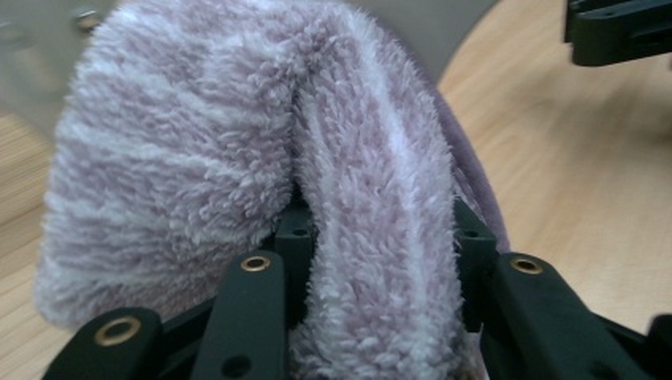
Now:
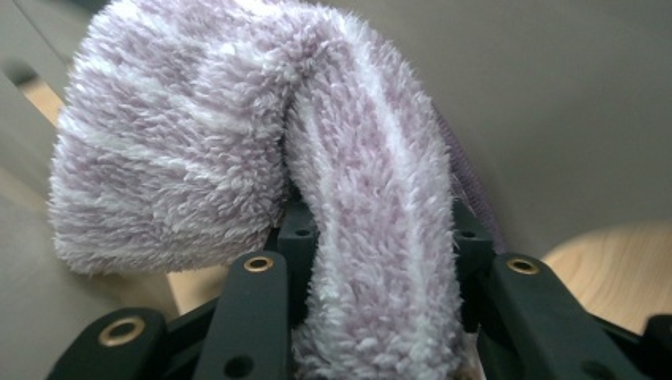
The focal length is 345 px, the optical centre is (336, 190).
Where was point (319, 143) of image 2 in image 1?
moved
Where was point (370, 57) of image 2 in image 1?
moved
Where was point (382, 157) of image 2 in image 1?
moved
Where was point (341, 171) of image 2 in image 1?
moved
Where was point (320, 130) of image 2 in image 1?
moved
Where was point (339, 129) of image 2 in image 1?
moved
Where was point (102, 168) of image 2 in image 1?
moved
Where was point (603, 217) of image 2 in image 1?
[542, 118]
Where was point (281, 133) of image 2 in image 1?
moved
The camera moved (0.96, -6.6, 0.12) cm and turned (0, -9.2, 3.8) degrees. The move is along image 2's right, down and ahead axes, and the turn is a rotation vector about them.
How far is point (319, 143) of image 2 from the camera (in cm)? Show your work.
In image 1: it moved, so can't triangulate
Depth by eye: about 8.5 cm
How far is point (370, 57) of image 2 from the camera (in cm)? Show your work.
In image 1: it moved, so can't triangulate
Depth by eye: about 8.5 cm
